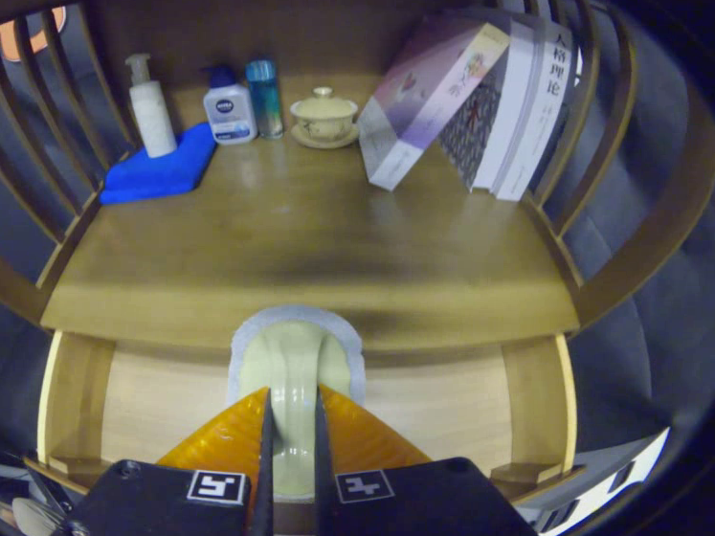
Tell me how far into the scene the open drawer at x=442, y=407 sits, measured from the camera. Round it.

0.29 metres

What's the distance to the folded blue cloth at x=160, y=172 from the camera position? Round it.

0.29 metres

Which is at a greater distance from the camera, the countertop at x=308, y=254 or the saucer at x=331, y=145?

the saucer

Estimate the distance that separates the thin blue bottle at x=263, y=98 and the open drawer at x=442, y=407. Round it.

0.46 metres

